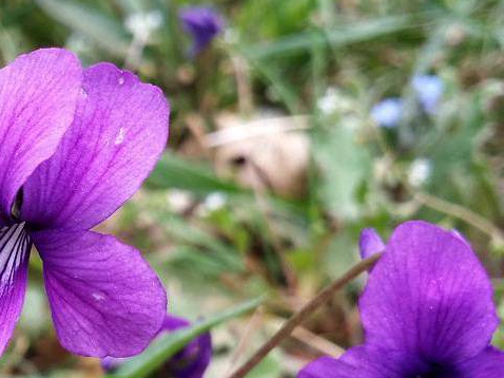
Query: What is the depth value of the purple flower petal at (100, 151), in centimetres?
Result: 10.4
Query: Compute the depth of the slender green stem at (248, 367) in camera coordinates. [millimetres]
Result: 121
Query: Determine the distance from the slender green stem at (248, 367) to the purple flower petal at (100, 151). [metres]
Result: 0.025
